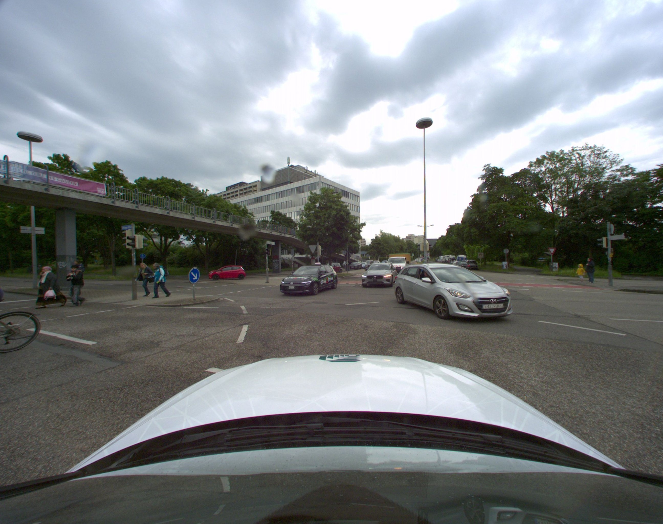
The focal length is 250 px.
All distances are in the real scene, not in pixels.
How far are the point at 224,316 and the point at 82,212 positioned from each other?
16.1 m

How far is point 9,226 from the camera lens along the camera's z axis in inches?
1207

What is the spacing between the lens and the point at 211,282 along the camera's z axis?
856 inches

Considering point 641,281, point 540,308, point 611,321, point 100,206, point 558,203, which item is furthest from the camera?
point 558,203

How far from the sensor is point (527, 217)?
31.0 m

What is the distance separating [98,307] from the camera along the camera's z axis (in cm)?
935

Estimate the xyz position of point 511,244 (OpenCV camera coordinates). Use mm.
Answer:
(22424, -2021, 31680)

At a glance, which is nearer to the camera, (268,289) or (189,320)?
(189,320)

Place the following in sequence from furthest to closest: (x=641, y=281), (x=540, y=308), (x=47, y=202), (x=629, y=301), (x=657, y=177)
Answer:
(x=657, y=177), (x=641, y=281), (x=47, y=202), (x=629, y=301), (x=540, y=308)

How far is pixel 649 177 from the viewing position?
22.4 metres

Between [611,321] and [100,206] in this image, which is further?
[100,206]

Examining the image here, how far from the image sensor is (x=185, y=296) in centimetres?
1225

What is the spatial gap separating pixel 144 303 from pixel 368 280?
10692mm

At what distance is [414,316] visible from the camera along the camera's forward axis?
6857 millimetres

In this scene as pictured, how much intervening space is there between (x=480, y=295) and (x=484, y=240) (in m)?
37.5

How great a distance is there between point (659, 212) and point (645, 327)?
27908 millimetres

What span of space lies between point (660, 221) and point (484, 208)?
610 inches

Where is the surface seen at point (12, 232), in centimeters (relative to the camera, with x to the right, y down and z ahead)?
(-4769, -409, 3651)

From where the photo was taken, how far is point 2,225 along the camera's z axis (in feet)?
112

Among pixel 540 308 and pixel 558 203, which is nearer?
pixel 540 308

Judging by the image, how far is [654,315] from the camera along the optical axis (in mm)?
6598

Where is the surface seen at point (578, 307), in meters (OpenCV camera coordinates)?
(7.63, 1.46, 7.81)

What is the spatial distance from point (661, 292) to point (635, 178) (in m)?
25.4
